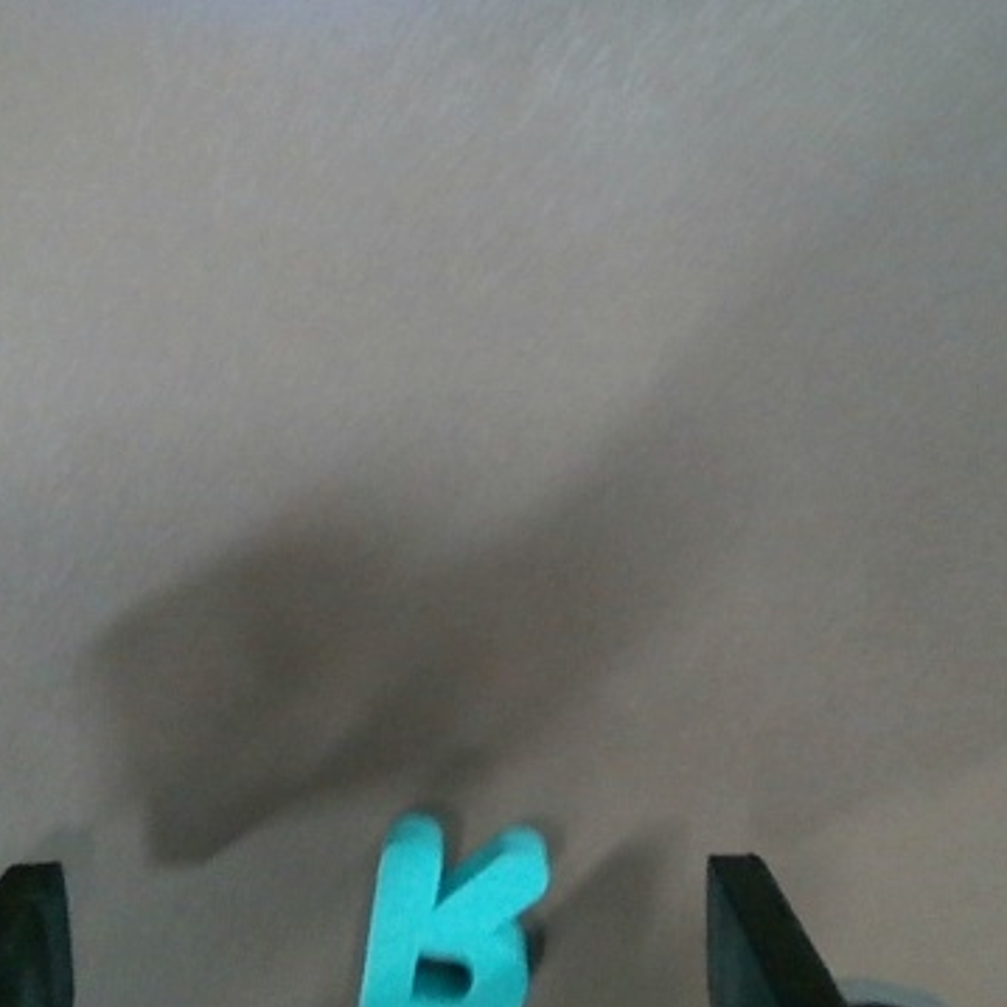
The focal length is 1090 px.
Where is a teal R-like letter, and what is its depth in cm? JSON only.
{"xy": [450, 932], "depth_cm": 16.3}
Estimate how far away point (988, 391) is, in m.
0.156
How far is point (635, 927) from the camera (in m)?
0.173
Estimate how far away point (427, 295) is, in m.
0.152
